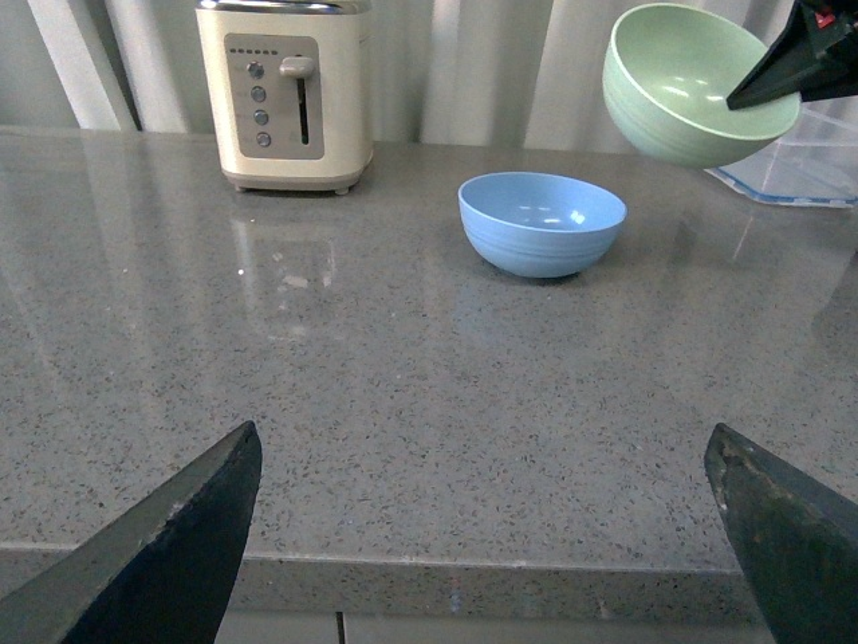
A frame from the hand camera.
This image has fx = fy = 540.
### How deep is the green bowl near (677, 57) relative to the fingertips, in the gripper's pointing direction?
399 millimetres from the fingertips.

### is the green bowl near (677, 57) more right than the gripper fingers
Yes.

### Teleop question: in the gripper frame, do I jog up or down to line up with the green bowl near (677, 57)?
You'd move up.

